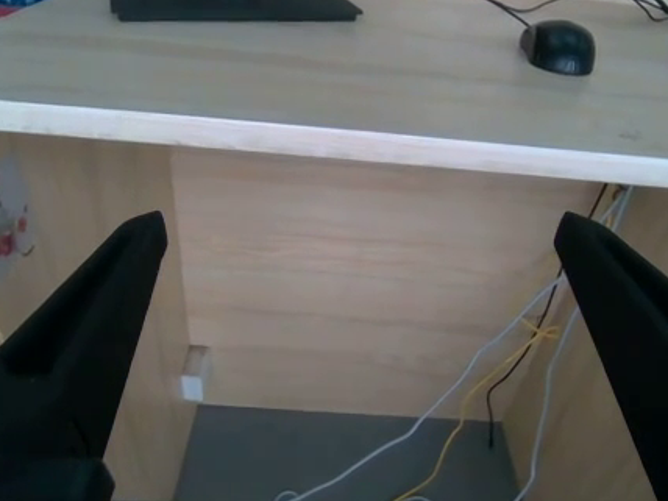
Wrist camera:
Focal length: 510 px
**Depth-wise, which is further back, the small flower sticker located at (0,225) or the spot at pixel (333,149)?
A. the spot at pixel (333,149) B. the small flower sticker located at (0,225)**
B. the small flower sticker located at (0,225)

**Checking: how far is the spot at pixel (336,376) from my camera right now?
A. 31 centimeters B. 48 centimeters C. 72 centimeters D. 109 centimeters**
D. 109 centimeters

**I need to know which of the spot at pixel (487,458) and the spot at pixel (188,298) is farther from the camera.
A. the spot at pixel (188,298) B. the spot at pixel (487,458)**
B. the spot at pixel (487,458)

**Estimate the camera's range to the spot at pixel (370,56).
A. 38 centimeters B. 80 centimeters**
A. 38 centimeters

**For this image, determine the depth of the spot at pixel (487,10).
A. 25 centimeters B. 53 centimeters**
B. 53 centimeters

